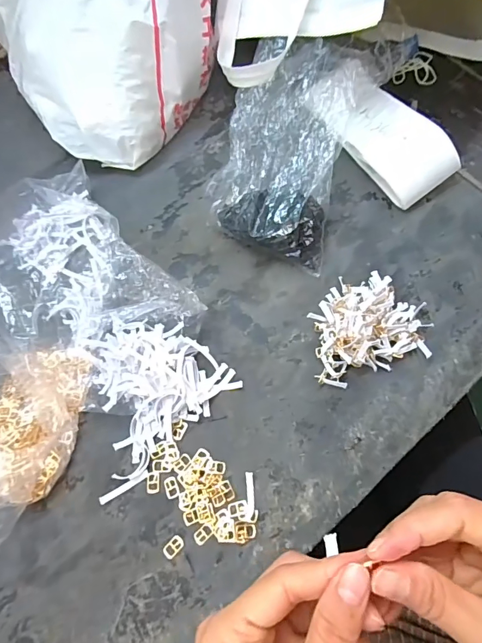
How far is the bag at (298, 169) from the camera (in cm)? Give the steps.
Endpoints: (321, 39), (253, 247)
Actual size ≈ 24.6 cm
Apparent size = sqrt((321 - 253)^2 + (247 - 39)^2) = 219 px
Focal length ≈ 410 px
Depth = focal length * actual size / apparent size = 410 * 24.6 / 219 = 46.1 cm
